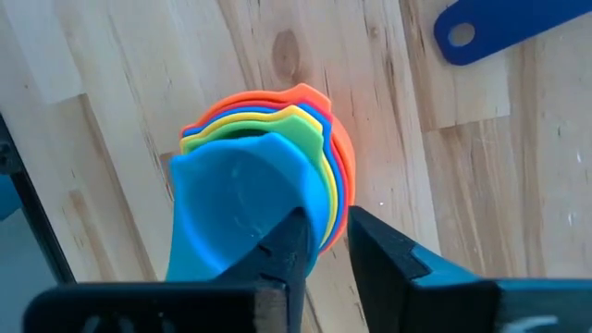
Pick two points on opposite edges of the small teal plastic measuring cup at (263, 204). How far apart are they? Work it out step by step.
Actual span ≈ 6.6 cm
Endpoints: (174, 211), (328, 200)
Span in pixels = √((328 − 174)² + (211 − 200)²) = 154 px
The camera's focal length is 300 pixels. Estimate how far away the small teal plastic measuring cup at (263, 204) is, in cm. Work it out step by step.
Distance from the camera = focal length × actual span / span in pixels = 300 × 6.6 / 154 = 12.9 cm
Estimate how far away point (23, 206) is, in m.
0.267
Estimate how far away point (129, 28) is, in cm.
19.6
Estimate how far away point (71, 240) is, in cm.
26.4
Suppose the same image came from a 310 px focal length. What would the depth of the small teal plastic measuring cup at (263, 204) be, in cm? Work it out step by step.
Distance from the camera = focal length × actual span / span in pixels = 310 × 6.6 / 154 = 13.3 cm
